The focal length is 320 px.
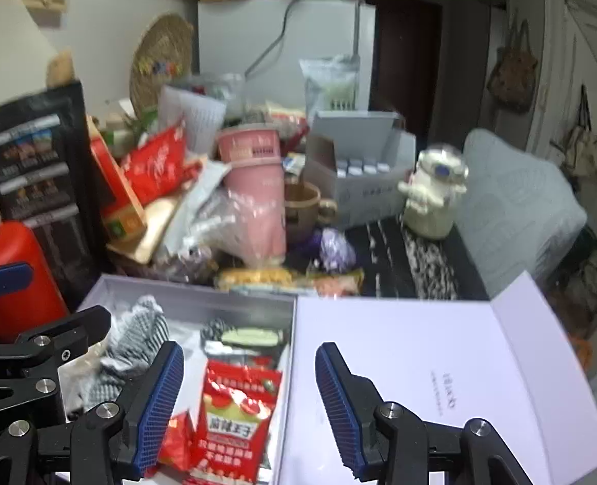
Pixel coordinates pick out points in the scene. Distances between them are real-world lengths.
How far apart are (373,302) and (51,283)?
0.33 meters

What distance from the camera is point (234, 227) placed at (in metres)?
0.34

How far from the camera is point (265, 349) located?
0.26m

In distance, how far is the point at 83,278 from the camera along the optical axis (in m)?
0.32

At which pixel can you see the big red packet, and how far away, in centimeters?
[231, 433], 19.6 centimeters

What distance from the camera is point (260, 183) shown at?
1.233ft

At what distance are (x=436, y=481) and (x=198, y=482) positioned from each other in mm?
172

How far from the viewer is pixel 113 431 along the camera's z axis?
61 millimetres

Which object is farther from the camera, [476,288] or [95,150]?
[476,288]

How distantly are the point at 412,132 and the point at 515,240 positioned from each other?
3.47 meters

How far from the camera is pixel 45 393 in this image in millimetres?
63

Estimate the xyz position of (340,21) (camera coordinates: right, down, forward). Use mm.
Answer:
(142, -612, 721)

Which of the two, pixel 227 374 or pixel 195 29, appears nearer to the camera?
pixel 227 374

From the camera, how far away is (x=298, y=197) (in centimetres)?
50.2

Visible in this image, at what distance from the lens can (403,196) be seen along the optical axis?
0.59 metres

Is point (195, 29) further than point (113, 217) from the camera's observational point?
Yes

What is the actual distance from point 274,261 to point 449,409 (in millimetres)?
269

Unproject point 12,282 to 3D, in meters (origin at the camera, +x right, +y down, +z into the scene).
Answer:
(-0.169, 0.021, 0.130)
